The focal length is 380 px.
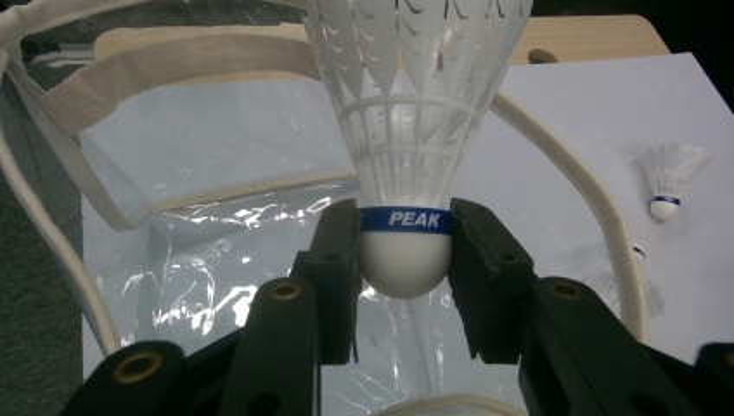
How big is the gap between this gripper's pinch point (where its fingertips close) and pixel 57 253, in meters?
0.107

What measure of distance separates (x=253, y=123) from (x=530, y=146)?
307mm

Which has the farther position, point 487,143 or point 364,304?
point 487,143

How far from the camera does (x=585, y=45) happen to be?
1.828ft

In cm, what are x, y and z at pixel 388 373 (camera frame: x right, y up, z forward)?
(1.7, -13.7, 31.0)

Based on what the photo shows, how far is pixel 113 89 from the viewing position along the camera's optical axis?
0.631ft

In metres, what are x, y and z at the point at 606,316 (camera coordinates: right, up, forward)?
(0.041, -0.019, 0.065)

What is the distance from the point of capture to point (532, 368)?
2.81 inches

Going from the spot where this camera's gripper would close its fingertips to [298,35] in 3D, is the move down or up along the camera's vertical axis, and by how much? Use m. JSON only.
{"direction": "up", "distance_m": 0.106}

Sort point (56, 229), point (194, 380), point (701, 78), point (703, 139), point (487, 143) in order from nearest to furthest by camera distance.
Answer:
point (194, 380) → point (56, 229) → point (487, 143) → point (703, 139) → point (701, 78)

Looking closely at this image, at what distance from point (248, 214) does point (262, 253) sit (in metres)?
0.039

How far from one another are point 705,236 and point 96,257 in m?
0.628

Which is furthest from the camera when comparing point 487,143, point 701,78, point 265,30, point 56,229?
point 701,78

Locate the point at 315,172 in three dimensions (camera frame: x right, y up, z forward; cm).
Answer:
(-4.9, 3.4, 35.8)

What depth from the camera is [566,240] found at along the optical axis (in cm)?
39.5

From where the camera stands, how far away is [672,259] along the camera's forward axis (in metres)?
0.414

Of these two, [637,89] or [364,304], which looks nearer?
[364,304]

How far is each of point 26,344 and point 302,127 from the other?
39.79 inches

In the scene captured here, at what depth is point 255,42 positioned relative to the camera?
0.711 ft

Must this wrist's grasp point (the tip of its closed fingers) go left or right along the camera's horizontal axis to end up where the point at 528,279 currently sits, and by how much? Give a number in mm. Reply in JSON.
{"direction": "right", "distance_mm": 22}

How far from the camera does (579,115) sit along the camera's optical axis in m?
0.466

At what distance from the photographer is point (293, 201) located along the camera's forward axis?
1.138ft

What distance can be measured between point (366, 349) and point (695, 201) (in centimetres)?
44.0

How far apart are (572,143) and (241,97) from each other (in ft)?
1.246

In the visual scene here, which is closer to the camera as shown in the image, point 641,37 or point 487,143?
point 487,143

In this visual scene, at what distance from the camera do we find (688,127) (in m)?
0.500

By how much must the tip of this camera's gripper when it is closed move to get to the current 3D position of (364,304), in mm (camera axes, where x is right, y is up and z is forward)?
(-12, -76, 213)
